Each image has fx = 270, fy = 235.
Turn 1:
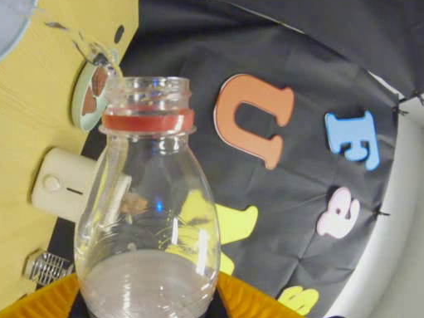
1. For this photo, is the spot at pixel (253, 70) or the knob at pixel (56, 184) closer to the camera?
knob at pixel (56, 184)
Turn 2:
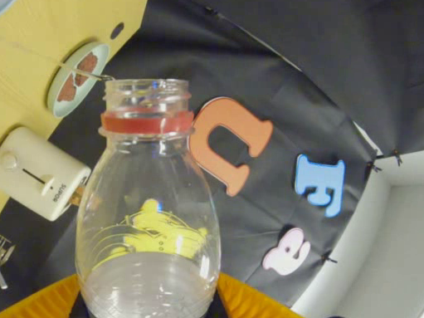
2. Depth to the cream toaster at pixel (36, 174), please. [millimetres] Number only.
391
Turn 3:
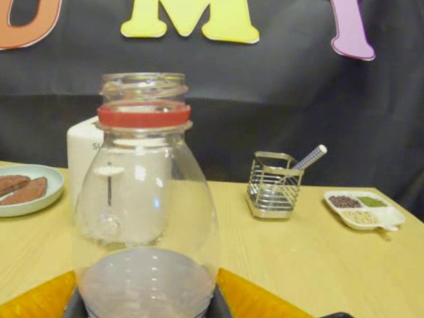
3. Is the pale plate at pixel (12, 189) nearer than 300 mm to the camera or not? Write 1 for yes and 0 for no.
0
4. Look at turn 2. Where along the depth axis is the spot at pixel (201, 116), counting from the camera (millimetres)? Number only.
890
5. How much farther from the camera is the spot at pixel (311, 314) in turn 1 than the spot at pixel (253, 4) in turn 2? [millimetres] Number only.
288
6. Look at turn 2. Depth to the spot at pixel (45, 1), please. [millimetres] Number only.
292
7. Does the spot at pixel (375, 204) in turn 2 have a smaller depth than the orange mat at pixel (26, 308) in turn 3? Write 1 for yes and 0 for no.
0
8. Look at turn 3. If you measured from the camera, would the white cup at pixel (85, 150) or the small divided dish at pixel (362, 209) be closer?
white cup
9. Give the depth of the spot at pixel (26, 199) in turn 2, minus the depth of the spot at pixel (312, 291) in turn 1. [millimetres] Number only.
-662
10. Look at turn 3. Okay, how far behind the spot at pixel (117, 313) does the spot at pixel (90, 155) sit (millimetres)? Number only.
179
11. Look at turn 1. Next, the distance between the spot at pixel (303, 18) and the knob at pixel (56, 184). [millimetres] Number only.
1026
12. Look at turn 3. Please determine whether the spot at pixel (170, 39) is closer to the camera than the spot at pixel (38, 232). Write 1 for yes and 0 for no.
0
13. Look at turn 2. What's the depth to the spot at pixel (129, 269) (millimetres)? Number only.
87
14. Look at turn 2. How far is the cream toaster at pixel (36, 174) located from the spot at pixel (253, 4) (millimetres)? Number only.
876
